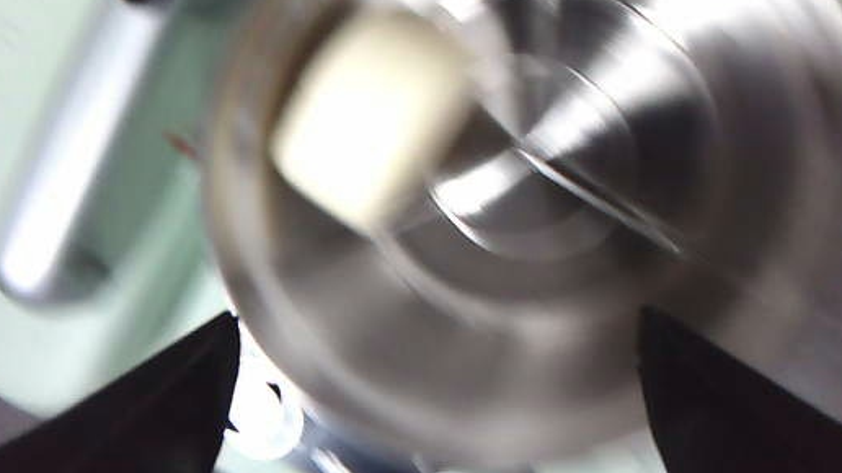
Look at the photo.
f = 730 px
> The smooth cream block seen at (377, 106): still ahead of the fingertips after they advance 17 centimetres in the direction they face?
No.
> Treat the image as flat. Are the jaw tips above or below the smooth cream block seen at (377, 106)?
The jaw tips appear below the smooth cream block seen at (377, 106) in the image.
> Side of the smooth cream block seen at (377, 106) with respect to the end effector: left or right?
My answer: left.
